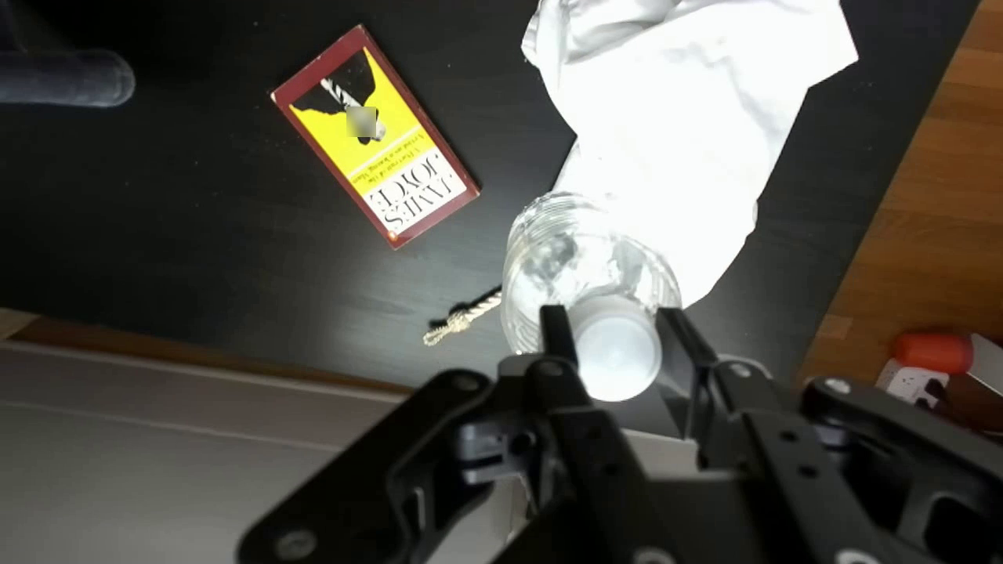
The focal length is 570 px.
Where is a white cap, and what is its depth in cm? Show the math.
Pixel: (617, 343)
Endpoints: (608, 295), (627, 399)
Apparent span = √((627 − 608)² + (399 − 295)²) = 106 px
Real span ≈ 3.0 cm
Depth = focal length × real span / apparent span = 570 × 3.0 / 106 = 16.1 cm
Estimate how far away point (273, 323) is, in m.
0.646
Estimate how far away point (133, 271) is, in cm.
63.0
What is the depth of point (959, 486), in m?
0.096
